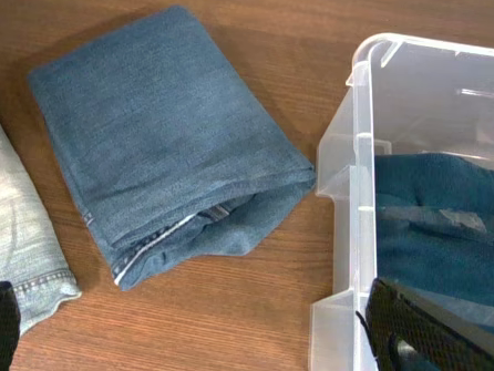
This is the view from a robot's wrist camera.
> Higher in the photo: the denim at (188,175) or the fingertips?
the denim at (188,175)
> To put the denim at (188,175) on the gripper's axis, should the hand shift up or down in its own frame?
down
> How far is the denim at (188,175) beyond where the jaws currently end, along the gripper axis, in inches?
8.1 inches
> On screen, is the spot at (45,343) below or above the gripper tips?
below
